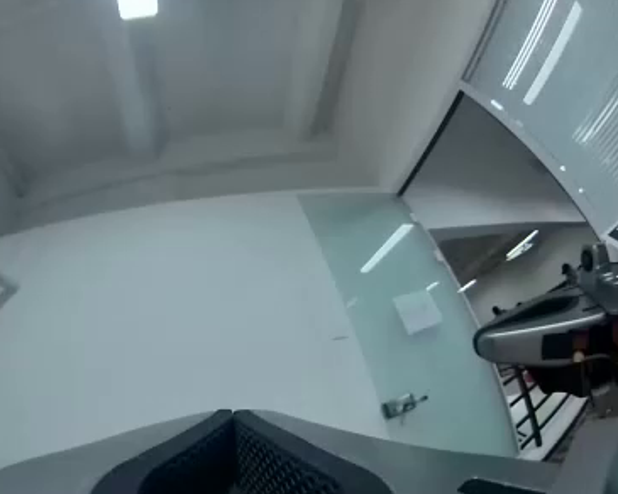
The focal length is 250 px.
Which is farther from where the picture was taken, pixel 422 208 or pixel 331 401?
pixel 422 208

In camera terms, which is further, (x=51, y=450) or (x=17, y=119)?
(x=17, y=119)

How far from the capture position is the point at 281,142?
2503 mm

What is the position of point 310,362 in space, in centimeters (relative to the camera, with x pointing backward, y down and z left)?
(-121.0, 56.9, -3.0)

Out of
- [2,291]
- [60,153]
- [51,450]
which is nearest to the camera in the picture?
[51,450]

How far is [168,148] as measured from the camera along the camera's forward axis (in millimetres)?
2082

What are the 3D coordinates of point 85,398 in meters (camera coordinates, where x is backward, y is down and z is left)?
(-0.738, 0.695, 0.988)

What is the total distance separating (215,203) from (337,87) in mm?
1714

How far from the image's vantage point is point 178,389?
931 millimetres

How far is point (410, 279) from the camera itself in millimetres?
1699

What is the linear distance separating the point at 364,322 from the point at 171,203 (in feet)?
4.731

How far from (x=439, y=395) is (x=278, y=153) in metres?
2.238

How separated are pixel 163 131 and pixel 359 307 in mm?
2150

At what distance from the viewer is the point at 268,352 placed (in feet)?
3.861

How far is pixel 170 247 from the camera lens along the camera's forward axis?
136.7 cm

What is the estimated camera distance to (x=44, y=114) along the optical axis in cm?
122.2

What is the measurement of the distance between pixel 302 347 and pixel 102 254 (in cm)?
129.8

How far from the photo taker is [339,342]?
1.323 metres

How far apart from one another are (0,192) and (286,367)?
260.7 cm

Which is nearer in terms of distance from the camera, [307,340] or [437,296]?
[307,340]

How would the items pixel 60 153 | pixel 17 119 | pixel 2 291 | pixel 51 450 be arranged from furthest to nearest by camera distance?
pixel 60 153 > pixel 17 119 > pixel 2 291 > pixel 51 450

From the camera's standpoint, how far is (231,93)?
79.07 inches

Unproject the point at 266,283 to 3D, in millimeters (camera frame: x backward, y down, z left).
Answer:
(-1408, 201, 229)
